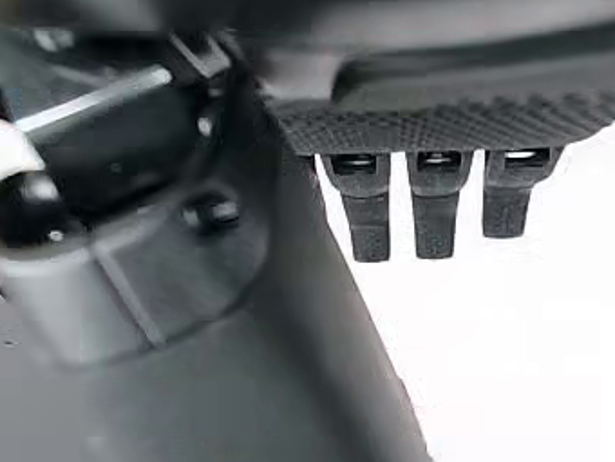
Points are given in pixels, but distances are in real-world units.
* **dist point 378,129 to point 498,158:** 5.9 centimetres
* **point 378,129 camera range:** 8.9 centimetres
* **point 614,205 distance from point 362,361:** 59.3 centimetres
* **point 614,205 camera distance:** 56.3 centimetres
